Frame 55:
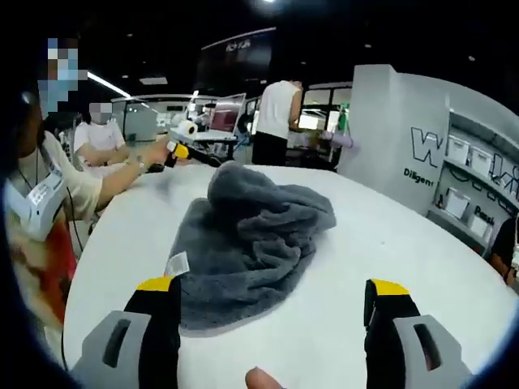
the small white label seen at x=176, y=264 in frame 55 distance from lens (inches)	6
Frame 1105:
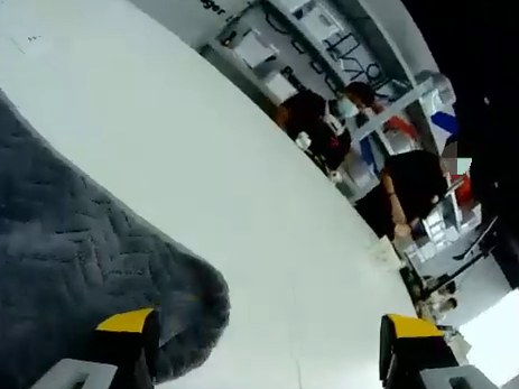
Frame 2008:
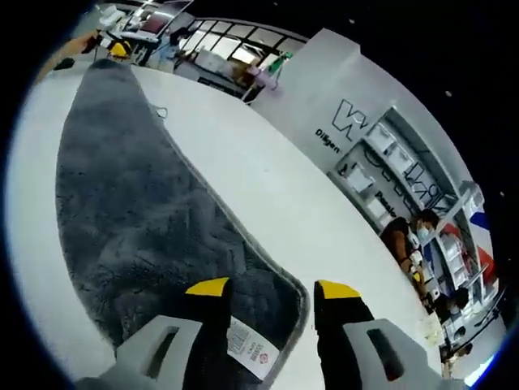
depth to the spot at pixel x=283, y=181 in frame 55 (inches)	27
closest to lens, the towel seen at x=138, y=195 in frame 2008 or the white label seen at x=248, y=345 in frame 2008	white label
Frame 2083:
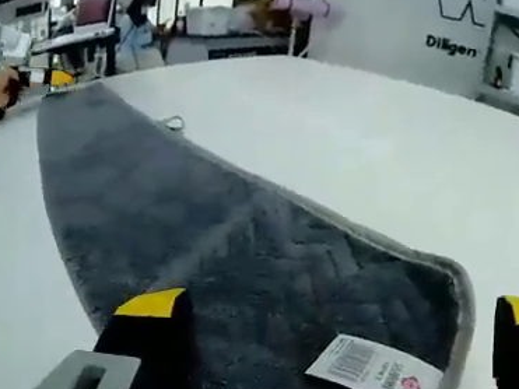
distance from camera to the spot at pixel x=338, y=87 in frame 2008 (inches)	79
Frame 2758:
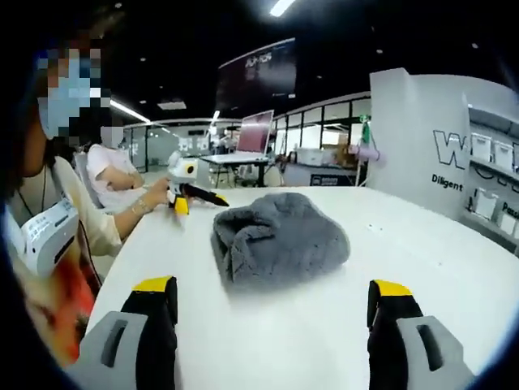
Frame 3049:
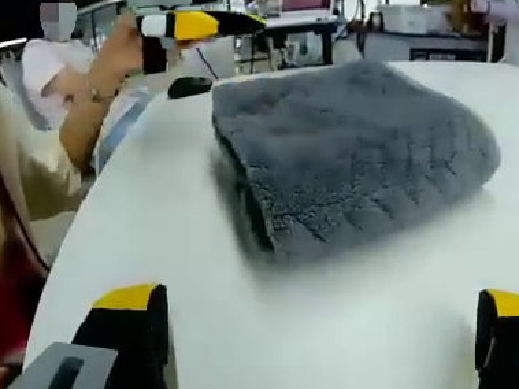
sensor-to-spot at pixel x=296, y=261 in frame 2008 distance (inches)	8
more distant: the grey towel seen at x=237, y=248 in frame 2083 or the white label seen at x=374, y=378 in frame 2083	grey towel
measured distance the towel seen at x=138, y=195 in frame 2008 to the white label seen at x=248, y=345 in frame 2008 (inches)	6
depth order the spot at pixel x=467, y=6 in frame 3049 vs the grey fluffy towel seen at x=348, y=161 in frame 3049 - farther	spot at pixel x=467, y=6 in frame 3049
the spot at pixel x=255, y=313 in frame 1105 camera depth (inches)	8
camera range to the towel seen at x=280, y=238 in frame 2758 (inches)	9
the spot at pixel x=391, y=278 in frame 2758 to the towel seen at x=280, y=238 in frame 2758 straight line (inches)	8
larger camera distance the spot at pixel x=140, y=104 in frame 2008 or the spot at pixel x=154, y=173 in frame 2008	spot at pixel x=140, y=104 in frame 2008
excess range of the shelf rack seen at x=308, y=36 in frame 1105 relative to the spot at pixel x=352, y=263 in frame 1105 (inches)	37
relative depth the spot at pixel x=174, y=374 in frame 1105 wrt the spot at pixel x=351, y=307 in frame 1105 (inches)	-11
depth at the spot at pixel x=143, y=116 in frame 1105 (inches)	10
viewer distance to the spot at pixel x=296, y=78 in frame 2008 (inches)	86
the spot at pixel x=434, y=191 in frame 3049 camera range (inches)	6
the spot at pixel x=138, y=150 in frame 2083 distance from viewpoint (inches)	12
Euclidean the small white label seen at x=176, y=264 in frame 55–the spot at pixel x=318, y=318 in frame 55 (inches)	7
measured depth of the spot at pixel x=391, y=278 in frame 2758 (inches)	8
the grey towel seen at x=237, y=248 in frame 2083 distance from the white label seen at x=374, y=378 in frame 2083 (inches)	4
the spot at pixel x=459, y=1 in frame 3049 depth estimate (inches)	67
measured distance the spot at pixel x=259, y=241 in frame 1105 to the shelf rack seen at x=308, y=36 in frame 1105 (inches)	70
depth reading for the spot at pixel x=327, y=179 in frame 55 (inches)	35
